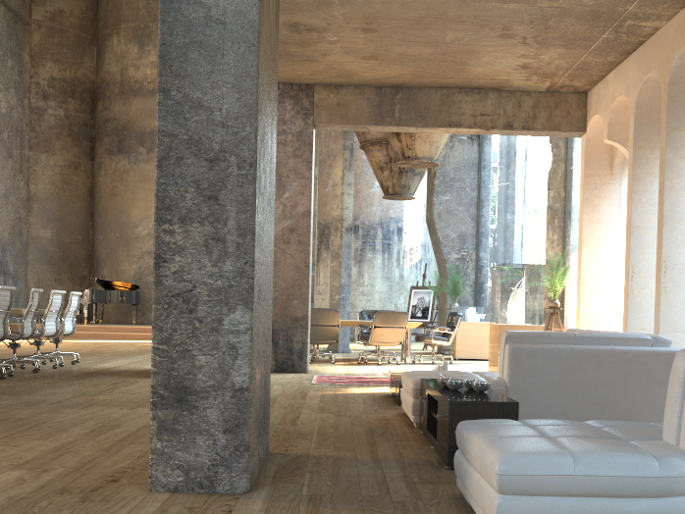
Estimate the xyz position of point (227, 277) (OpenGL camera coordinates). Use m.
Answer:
(-0.51, -0.09, -3.84)

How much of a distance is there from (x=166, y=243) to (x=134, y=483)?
3.69 feet

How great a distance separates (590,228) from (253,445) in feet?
28.4

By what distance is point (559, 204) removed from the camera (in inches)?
627

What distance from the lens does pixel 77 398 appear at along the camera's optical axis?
7579mm

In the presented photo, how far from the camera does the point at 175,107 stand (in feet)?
12.7

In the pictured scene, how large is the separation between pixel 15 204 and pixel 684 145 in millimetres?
19885

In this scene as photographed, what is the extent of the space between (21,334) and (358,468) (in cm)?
699

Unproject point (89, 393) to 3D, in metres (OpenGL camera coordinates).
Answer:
(-2.36, -1.28, -8.04)

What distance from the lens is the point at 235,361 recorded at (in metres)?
3.81

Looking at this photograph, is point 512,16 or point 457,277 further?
point 457,277

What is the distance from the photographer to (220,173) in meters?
3.87

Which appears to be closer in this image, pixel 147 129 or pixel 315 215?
pixel 315 215

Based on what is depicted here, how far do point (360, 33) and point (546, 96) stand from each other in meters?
3.30

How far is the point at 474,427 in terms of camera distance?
3.54 meters

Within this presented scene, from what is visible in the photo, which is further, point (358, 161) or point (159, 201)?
point (358, 161)

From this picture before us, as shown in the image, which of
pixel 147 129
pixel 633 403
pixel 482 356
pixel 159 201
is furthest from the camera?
pixel 147 129

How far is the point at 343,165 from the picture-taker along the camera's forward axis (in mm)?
17748

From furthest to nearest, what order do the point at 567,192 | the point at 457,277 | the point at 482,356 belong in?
the point at 567,192 → the point at 457,277 → the point at 482,356

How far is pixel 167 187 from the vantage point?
386cm

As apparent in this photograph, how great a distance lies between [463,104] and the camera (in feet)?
38.4

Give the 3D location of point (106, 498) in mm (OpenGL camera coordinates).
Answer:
(-1002, -1026, -3604)

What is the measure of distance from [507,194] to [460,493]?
25.6 metres
